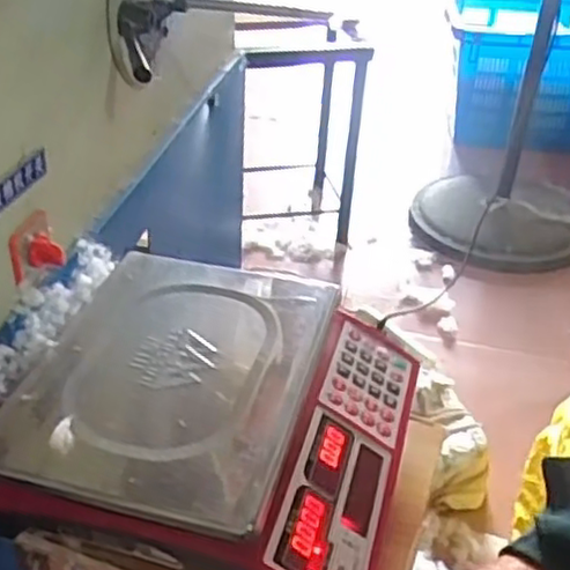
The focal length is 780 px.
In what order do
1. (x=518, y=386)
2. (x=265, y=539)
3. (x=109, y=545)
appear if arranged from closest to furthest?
(x=265, y=539)
(x=109, y=545)
(x=518, y=386)

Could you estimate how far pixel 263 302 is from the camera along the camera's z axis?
0.733 meters

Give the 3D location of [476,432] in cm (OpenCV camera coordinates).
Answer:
(29.8, 22.8, 125.6)

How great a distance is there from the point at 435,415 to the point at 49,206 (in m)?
0.775

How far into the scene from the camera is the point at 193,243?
5.908ft

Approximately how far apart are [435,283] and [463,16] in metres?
1.027

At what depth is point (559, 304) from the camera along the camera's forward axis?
1.701m

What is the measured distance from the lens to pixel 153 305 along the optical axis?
2.435ft

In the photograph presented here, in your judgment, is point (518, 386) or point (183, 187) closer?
point (518, 386)

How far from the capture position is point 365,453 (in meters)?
0.678

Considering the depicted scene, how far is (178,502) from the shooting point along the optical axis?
0.555m

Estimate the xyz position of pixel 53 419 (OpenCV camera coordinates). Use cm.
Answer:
(-18.0, 10.4, 61.2)

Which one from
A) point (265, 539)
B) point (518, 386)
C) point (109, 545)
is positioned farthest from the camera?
point (518, 386)

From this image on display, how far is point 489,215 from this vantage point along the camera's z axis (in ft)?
6.045

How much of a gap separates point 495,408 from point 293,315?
75.9 centimetres

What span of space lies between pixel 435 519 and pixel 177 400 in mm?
675

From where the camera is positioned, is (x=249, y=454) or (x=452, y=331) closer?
(x=249, y=454)

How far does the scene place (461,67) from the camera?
6.768 feet

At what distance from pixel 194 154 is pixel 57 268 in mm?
896

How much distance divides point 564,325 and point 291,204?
2.414 ft

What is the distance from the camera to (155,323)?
2.352 feet

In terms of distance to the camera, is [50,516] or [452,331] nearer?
[50,516]

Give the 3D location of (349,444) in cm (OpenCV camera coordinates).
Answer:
(5.4, 13.3, 67.2)
